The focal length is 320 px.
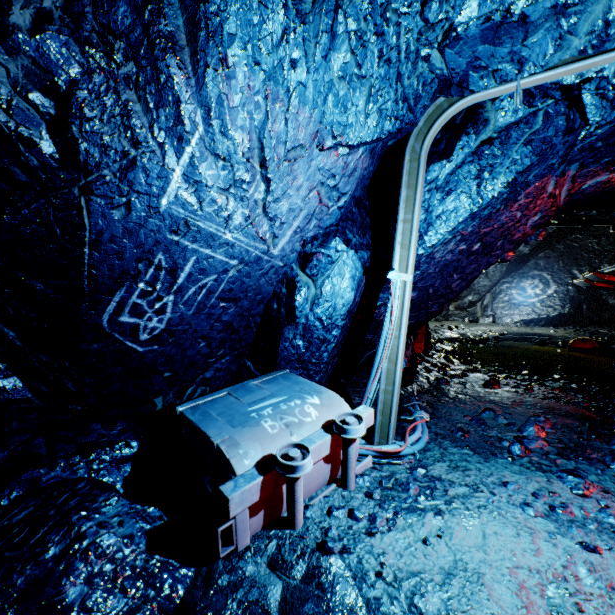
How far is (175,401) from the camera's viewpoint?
3.57 m

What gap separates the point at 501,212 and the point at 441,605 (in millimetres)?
3555

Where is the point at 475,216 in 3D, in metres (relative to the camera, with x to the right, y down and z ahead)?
(1.80, -0.98, 3.44)

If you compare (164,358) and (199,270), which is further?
(164,358)

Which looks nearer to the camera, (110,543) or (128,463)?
(110,543)

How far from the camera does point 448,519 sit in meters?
2.50

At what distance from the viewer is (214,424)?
2.71 meters

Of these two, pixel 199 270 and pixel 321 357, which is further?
pixel 321 357

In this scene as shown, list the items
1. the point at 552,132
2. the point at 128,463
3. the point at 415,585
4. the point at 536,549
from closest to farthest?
the point at 415,585 → the point at 536,549 → the point at 128,463 → the point at 552,132

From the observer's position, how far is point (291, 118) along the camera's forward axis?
8.38ft

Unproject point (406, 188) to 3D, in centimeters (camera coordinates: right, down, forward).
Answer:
(105, -126, 339)

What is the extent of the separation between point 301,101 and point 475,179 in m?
1.92

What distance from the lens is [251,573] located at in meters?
2.07

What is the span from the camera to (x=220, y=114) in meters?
2.26

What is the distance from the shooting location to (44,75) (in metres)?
1.75

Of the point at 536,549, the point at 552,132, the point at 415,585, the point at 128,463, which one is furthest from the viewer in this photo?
the point at 552,132

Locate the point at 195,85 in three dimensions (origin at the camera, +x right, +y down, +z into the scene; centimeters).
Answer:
(-72, -143, 209)

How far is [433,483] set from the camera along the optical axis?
117 inches

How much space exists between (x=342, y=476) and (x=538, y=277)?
18.3 metres

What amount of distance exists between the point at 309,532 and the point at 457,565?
3.33ft

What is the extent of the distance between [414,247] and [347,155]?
1152mm

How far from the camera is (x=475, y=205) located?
334 centimetres

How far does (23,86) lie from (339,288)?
9.44ft
